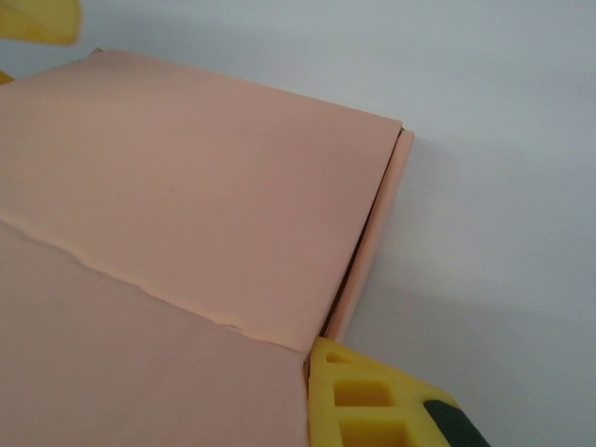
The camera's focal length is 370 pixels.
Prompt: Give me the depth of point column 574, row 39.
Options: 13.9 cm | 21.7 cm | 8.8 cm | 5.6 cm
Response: 21.7 cm

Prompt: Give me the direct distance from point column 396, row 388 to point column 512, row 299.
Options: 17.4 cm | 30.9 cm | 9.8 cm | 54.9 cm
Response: 9.8 cm

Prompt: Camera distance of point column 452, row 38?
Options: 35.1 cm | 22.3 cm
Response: 22.3 cm

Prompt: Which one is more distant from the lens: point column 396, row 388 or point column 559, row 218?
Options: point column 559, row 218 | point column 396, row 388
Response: point column 559, row 218

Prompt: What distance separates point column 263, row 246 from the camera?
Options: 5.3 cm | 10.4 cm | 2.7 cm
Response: 10.4 cm

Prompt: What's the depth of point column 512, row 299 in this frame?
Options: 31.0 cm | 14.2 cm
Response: 14.2 cm

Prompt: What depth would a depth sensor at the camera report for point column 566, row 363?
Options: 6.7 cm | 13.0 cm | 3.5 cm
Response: 13.0 cm

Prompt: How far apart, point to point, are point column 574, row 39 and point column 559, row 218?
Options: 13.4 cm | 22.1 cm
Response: 13.4 cm

